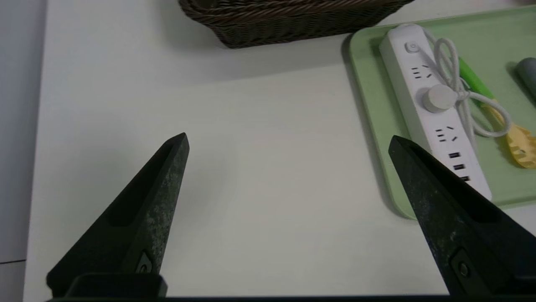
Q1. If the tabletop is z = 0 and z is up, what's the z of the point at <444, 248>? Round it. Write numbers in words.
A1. Twenty-three centimetres

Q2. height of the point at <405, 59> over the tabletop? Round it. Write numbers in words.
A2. Three centimetres

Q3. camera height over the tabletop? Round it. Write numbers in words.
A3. Thirty-two centimetres

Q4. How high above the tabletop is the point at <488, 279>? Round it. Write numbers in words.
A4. Twenty-five centimetres

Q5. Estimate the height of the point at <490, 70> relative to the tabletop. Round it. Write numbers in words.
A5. Zero centimetres

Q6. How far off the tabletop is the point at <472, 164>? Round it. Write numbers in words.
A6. Three centimetres

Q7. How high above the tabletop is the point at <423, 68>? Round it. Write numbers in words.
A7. Three centimetres

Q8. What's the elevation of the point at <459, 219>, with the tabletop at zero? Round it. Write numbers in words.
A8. Twenty-five centimetres

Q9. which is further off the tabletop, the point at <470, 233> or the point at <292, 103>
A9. The point at <470, 233>

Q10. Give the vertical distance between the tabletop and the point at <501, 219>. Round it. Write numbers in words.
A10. Twenty-five centimetres

